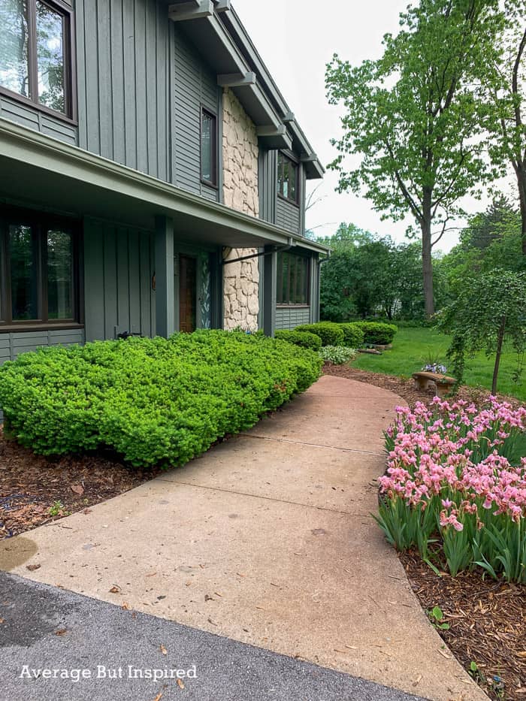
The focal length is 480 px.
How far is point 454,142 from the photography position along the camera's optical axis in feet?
73.8

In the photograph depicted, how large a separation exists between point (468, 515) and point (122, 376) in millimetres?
3281

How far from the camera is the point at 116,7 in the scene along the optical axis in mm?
7109

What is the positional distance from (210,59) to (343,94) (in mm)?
17043

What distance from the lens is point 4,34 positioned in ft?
18.6

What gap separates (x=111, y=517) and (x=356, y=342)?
37.1ft

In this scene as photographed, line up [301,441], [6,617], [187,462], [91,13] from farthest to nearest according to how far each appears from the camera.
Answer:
[91,13], [301,441], [187,462], [6,617]

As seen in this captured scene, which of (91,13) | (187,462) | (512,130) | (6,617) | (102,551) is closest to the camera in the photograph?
(6,617)

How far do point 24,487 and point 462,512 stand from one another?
329 cm

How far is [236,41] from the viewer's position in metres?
10.2

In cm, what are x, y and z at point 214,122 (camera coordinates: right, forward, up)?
(-105, 1027, 491)

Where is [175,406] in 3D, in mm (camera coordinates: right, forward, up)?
(-803, 4367, -517)

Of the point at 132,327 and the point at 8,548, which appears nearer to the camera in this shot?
the point at 8,548

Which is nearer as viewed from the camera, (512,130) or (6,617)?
(6,617)

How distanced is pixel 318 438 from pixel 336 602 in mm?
3054

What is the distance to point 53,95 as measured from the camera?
247 inches

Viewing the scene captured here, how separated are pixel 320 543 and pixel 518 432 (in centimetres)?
243

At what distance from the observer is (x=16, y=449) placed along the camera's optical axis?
15.2 ft

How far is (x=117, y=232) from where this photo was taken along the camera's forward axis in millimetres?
7688

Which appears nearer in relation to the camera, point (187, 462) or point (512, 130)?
point (187, 462)

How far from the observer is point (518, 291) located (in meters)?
5.83

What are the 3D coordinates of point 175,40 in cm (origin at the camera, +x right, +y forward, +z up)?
(-160, 868, 565)

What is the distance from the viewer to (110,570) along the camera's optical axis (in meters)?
2.69
